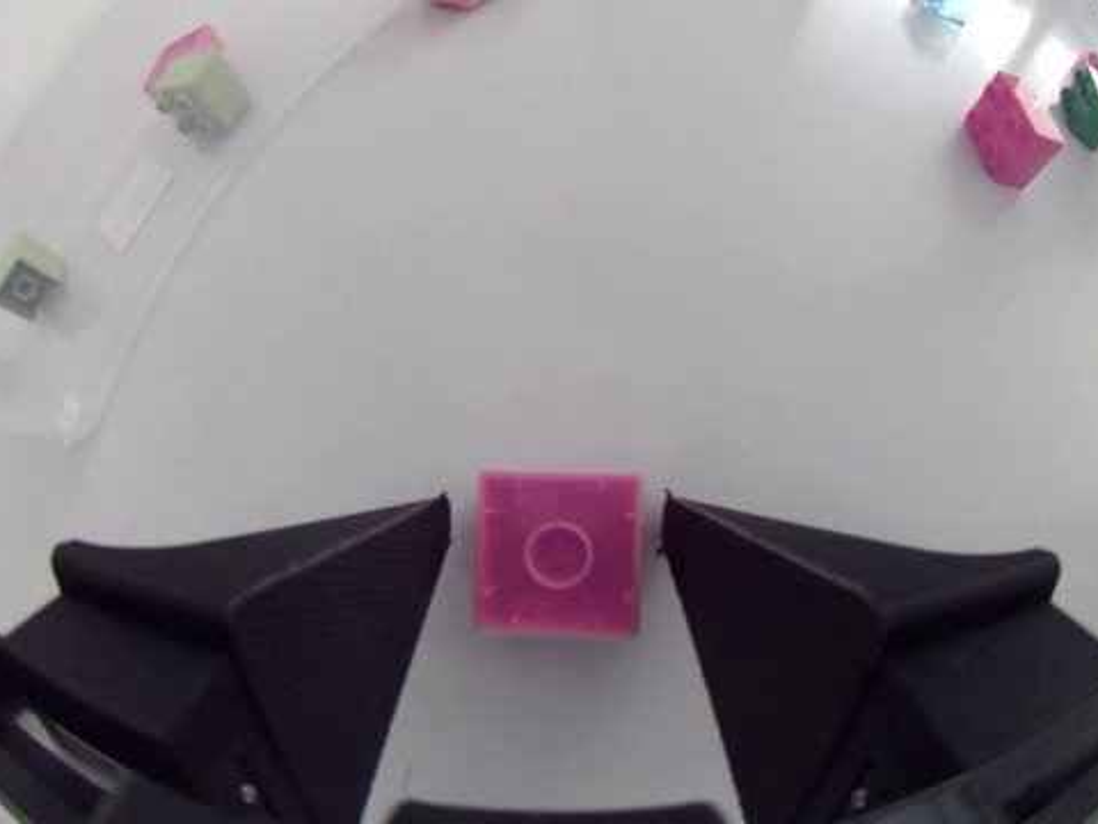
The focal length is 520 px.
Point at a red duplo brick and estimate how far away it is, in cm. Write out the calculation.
Location: (559, 552)
Opposite edges: (474, 552), (641, 556)
Apparent size = sqrt((641 - 474)^2 + (556 - 552)^2) = 167 px
True size: about 3.2 cm
Distance from the camera = focal length * true size / apparent size = 520 * 3.2 / 167 = 10.0 cm
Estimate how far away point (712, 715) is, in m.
0.100
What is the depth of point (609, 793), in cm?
9.6
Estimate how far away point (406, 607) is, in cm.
8.4
